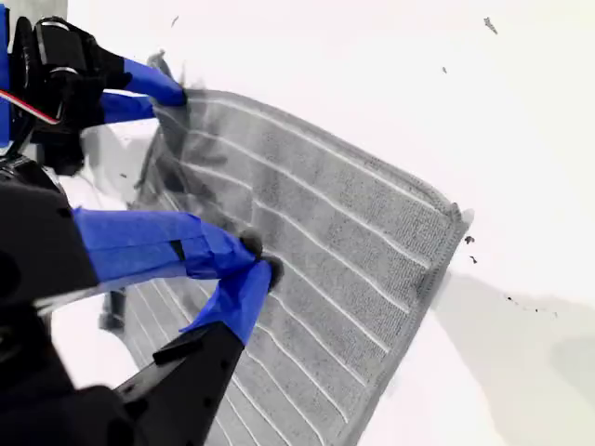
camera to pixel (x=178, y=128) distance pls
~35.3 centimeters.
Judging from the image, how far is the striped cloth at (x=353, y=233) from pixel (x=419, y=126)? If it isn't there, say "none".
~6.3 centimeters.
